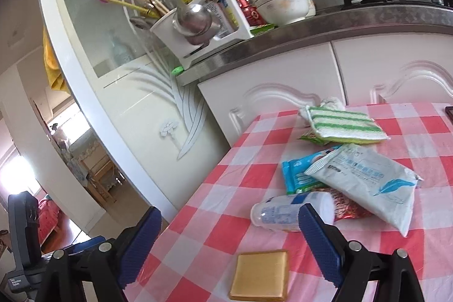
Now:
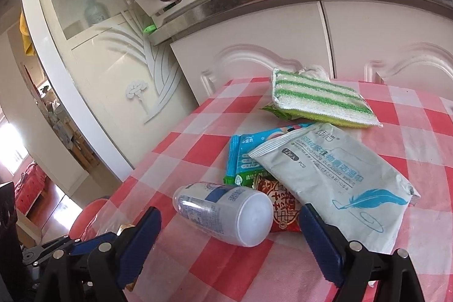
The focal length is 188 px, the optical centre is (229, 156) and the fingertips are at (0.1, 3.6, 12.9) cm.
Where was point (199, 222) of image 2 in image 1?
[287, 221]
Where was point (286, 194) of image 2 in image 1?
[337, 195]
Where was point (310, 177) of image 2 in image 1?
[351, 180]
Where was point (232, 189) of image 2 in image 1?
[309, 194]
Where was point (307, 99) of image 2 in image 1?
[337, 128]
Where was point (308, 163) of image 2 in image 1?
[348, 172]
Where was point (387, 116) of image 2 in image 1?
[392, 130]
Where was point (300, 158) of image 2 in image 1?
[341, 170]
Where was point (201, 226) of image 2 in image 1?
[288, 224]
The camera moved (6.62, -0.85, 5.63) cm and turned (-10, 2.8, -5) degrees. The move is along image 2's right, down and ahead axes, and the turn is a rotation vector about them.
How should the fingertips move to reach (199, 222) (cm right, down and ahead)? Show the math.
Match in image 1: (287, 221)
Lens distortion: too large to triangulate
Depth by eye ≈ 12.9 cm
Right of the camera ≈ -2.2 cm
Down from the camera ≈ 4.8 cm
From the fingertips = (right, down, depth) - fingertips = (-2.2, 4.8, 12.9) - (0.1, 3.6, 12.9) = (-2.3, 1.2, 0.0) cm
If I closed now, would that point be between the fingertips? maybe
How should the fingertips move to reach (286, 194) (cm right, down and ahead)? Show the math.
Match in image 1: (337, 195)
Lens distortion: too large to triangulate
Depth by eye ≈ 14.2 cm
Right of the camera ≈ 4.5 cm
Down from the camera ≈ 3.1 cm
From the fingertips = (right, down, depth) - fingertips = (4.5, 3.1, 14.2) - (0.1, 3.6, 12.9) = (4.4, -0.5, 1.3) cm
If I closed now, would that point be between the fingertips? maybe
